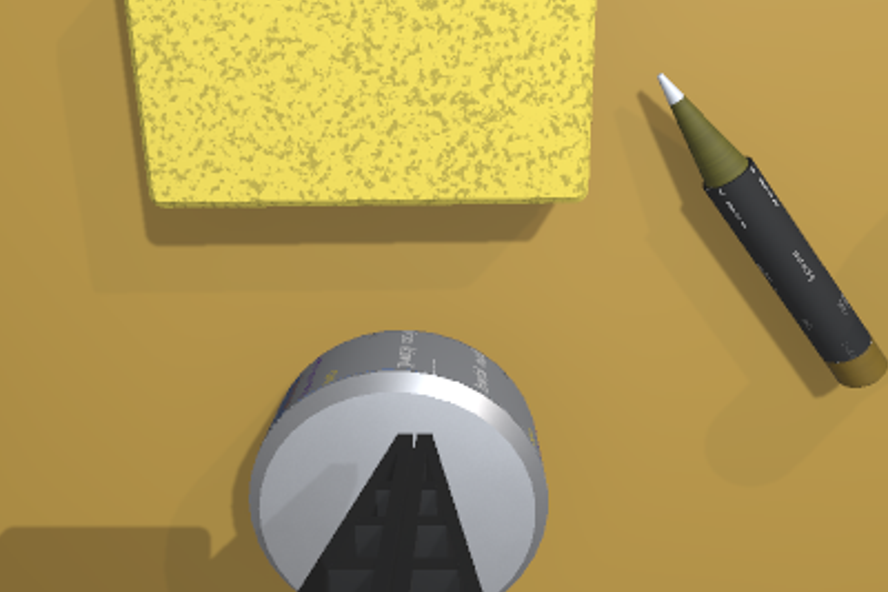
What move in the gripper's own frame would carry the fingertips to the surface at 536,477? Measure in centimeters. Round it. Use a full sentence.
Answer: To touch the surface at 536,477, the robot must shift its gripper 3 cm to the right, 4 cm down and 5 cm forward.
Give me the fingertip distance to the sponge. Measure in centimeters. Round it. Use a full sentence.
Answer: Measured at the fingertips, my distance to the sponge is 9 cm.
If the jaws kept going straight ahead, would they pass within 5 cm of the can? Reply YES or NO.
Answer: YES
Which one, up or down in the camera frame, makes the tool point straight at the marker? Use a full sentence.
Answer: Per the wrist feed, pointing the jaws at the marker needs a move up.
my fingertips and the surface at 342,491, less than 9 cm apart? Reply YES or NO.
Answer: YES
Need the left-right offset of the marker wrt the fingertips. Measure in centimeters. Round it. Use a full sentence.
Answer: The side offset from the fingertips to the marker works out to 10 cm to the right.
After a 2.1 cm push forward along its pointing axis, is the end effector still shy of the can? Reply YES or NO.
Answer: YES
Approach-axis distance from fingertips to the marker, please. Measure in centimeters. Round it. Use a full sentence.
Answer: The forward distance from the fingertips along the approach axis to the marker is 6 cm.
